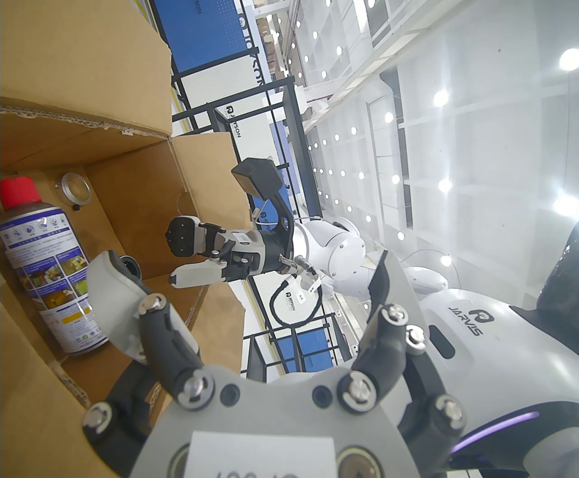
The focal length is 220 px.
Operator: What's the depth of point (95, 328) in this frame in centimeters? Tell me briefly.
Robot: Estimated at 23 centimetres.
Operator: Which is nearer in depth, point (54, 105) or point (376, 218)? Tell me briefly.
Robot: Point (54, 105), it seems.
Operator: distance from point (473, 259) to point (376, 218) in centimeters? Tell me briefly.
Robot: Just about 238 centimetres.
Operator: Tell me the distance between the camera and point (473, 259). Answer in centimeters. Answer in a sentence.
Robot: The camera is 404 centimetres from point (473, 259).
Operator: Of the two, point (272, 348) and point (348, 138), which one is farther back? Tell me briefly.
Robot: point (348, 138)
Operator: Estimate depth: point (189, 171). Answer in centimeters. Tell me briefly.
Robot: About 36 centimetres.
